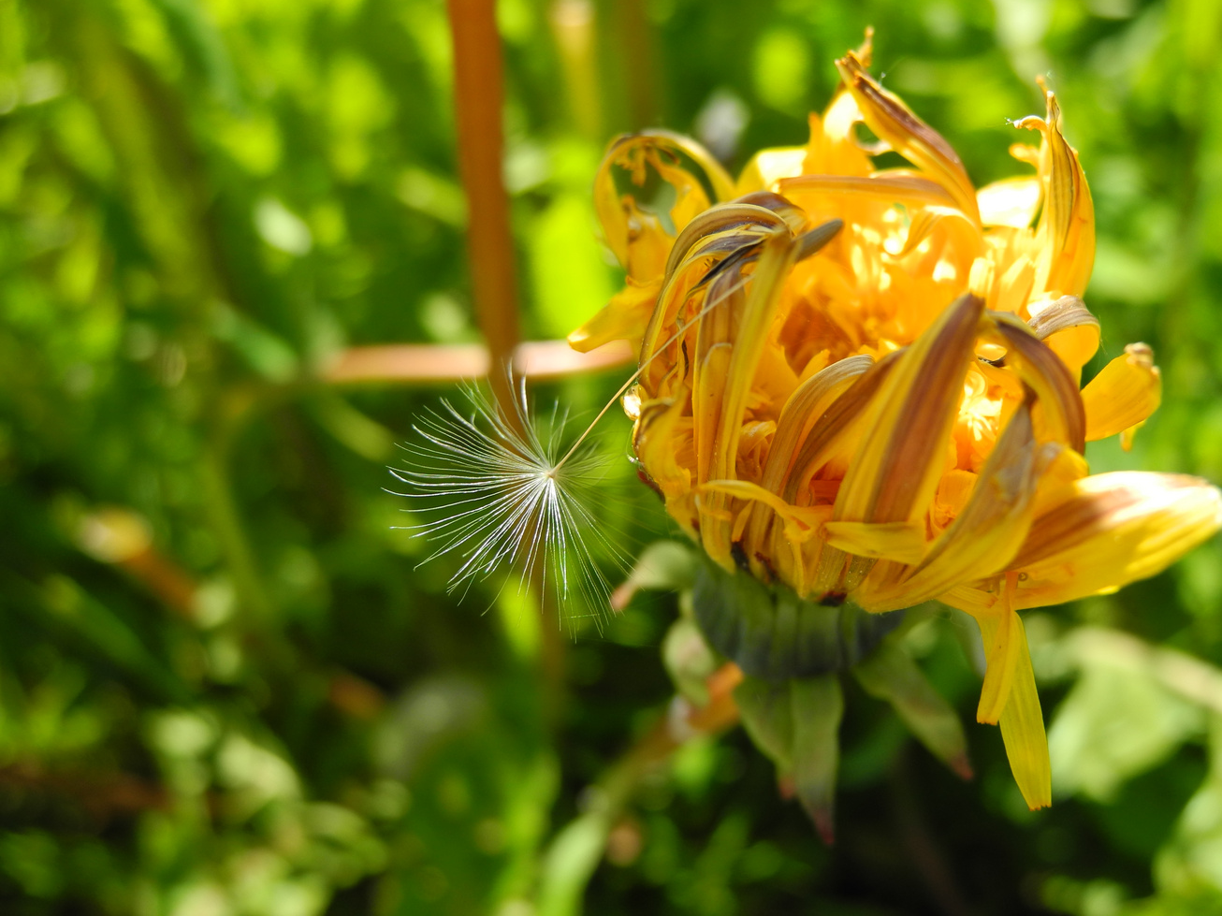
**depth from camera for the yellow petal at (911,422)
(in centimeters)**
4.5 centimeters.

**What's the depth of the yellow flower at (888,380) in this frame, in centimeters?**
4.6 centimeters.

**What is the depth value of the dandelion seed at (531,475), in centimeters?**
5.5 centimeters.

